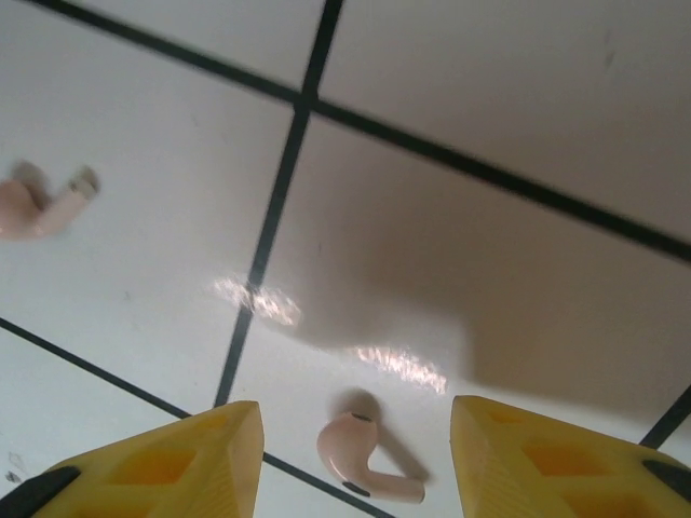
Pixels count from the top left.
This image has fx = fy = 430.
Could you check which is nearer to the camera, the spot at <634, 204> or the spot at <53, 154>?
the spot at <634, 204>
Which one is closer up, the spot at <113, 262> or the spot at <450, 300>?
the spot at <450, 300>
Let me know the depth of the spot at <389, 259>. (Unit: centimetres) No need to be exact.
10 cm
